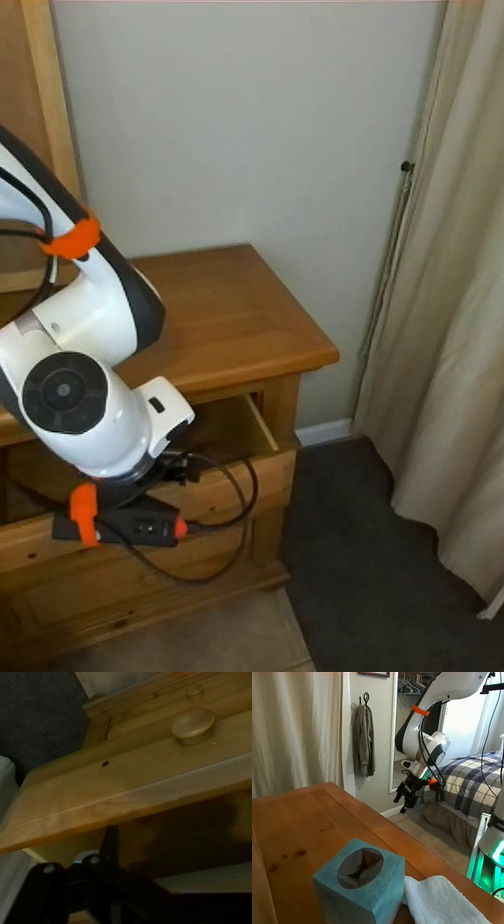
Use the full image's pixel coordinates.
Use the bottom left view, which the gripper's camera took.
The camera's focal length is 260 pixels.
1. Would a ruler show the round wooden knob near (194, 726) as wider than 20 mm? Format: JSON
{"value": true}
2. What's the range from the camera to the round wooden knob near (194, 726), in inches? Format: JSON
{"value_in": 9.9}
